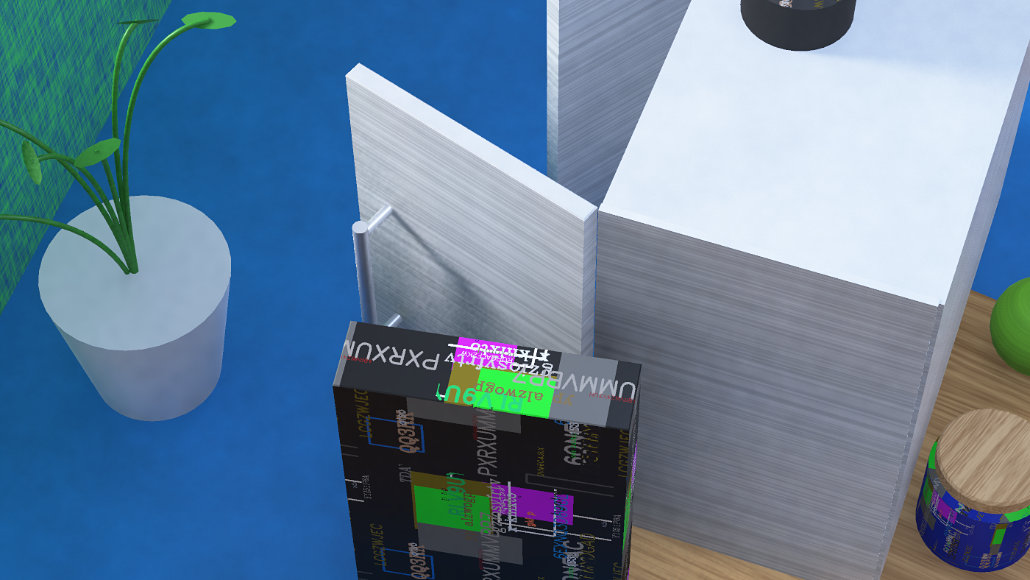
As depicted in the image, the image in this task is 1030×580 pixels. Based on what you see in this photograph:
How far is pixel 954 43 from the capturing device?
154.1 cm

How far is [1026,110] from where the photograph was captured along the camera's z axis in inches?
78.40

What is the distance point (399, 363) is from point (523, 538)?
0.180 meters

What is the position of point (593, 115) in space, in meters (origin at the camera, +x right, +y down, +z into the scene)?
(0.061, -0.136, 1.820)

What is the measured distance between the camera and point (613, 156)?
6.173 ft

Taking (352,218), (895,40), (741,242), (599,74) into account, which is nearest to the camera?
(741,242)

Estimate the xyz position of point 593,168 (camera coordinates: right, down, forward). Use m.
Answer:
(0.063, -0.098, 1.874)

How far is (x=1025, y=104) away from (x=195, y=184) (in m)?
0.709

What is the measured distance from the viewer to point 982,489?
1.659 m

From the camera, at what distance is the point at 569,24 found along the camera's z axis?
171.3 cm

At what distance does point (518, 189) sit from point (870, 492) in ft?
1.106

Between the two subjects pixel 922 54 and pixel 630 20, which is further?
pixel 630 20

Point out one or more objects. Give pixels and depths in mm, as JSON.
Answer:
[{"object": "box", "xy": [485, 458], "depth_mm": 1527}]

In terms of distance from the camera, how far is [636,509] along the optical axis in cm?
173.6

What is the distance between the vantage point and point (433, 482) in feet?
5.134

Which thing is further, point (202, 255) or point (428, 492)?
point (202, 255)

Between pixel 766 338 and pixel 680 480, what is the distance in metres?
0.208

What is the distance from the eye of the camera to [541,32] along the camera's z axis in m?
2.049
